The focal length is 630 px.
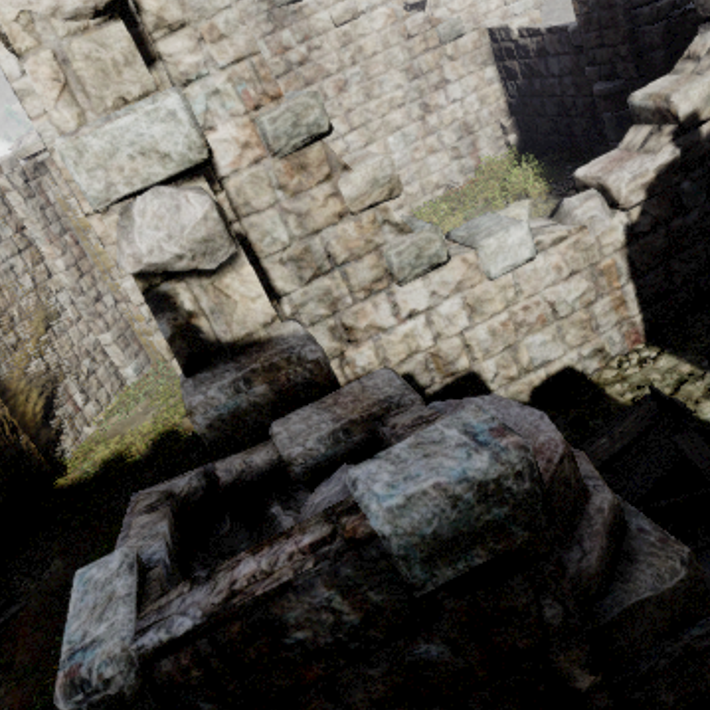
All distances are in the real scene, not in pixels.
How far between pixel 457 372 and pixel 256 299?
4.73m

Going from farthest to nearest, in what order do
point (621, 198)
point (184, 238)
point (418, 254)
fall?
point (621, 198), point (418, 254), point (184, 238)

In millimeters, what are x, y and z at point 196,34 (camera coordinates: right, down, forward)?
(-1528, -3094, 5765)

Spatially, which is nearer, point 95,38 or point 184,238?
point 184,238

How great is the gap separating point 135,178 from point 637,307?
707 cm

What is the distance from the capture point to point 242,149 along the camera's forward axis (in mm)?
6260

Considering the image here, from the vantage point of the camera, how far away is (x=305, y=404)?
3277 mm

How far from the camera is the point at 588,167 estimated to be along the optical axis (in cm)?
832

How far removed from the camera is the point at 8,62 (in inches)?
200

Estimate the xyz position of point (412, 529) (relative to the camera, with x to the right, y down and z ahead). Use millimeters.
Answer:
(139, 443, 1698)

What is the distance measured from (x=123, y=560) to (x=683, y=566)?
1849mm

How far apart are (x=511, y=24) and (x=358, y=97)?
152 inches

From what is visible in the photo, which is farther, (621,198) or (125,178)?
(621,198)

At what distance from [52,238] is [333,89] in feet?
25.2

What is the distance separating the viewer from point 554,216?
816cm

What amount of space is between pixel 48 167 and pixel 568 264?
38.5 ft

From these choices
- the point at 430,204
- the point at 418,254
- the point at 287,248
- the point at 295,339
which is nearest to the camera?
the point at 295,339

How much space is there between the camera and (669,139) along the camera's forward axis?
783cm

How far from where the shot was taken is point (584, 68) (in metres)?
13.7

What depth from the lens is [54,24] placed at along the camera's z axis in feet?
10.9

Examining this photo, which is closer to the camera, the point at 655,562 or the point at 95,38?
the point at 655,562

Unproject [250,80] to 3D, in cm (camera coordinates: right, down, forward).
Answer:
(-105, -275, 606)

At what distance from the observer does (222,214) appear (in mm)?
3445
